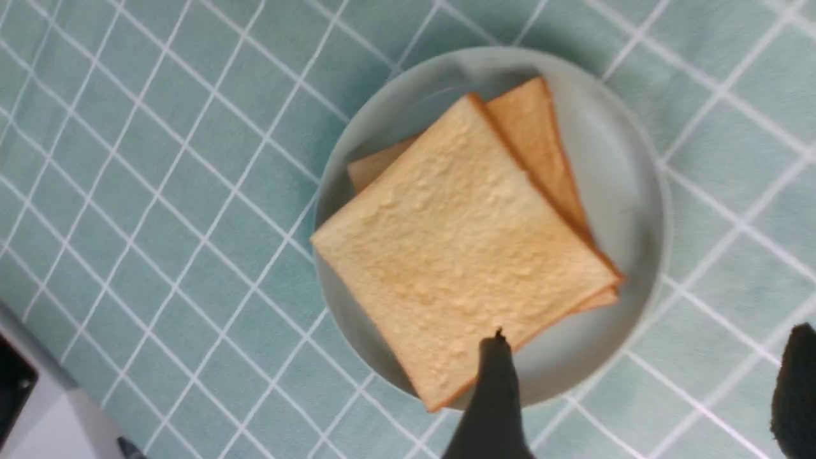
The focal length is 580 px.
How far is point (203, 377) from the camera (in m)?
0.397
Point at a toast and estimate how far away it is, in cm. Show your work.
Pixel: (457, 255)
Endpoints: (395, 161), (523, 343)
Size in the image = √((523 − 395)² + (343 − 161)²) = 223 px
Actual size ≈ 10.8 cm
Depth = focal length × actual size ÷ size in the image = 580 × 10.8 ÷ 223 = 28.1 cm
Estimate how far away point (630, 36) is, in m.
0.285
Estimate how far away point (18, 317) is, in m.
0.461
